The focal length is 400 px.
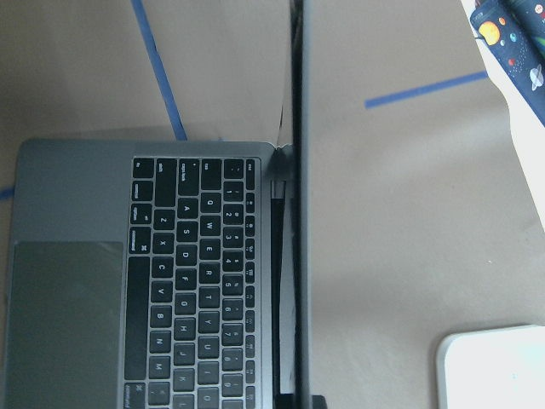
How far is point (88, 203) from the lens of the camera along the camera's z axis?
0.293m

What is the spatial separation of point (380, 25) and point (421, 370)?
0.391 m

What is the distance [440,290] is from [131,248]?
0.333 m

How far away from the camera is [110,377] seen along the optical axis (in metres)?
0.272

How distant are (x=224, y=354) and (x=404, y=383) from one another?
0.226 m

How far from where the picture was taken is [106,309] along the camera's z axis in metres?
0.280

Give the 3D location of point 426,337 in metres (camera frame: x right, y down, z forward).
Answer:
(0.165, 0.141, 0.427)

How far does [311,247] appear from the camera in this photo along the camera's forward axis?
400 millimetres

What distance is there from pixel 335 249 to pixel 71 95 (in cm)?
28.6

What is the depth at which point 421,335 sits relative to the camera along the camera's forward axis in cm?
42.6

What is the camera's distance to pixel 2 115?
328mm

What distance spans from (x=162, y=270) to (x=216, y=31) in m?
0.249

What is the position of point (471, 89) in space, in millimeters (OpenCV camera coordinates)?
(250, -148, 498)

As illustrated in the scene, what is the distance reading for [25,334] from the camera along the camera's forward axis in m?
0.270

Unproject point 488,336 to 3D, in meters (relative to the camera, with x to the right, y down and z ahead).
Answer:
(0.238, 0.144, 0.437)

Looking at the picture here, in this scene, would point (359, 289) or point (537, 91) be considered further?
point (537, 91)

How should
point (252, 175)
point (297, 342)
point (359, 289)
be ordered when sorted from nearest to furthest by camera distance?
1. point (297, 342)
2. point (252, 175)
3. point (359, 289)

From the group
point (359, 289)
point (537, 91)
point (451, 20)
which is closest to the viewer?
point (359, 289)

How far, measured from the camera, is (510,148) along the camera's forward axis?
1.659 feet

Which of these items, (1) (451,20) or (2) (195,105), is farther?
(1) (451,20)

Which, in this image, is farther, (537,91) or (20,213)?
(537,91)

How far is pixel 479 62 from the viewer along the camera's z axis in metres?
0.508

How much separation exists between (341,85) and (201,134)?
0.167 meters
